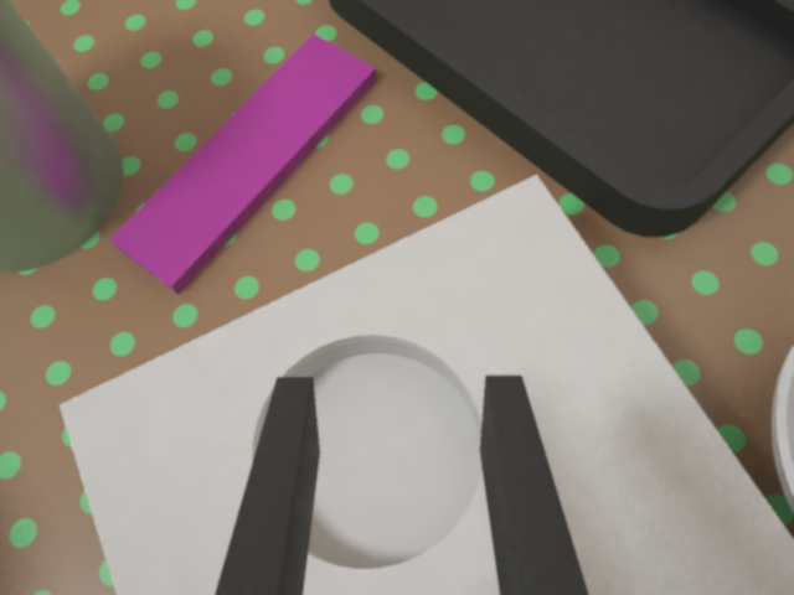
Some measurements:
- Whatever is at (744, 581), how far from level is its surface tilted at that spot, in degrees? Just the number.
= 0
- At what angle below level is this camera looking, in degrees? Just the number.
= 66
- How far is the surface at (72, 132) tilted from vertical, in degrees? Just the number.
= 0
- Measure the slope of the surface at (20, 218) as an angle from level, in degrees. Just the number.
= 90
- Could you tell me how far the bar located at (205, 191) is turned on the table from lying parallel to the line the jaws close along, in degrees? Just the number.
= 52
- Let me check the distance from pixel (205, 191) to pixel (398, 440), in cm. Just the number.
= 10.8
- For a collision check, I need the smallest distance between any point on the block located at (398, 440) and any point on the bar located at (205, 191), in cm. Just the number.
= 3.4
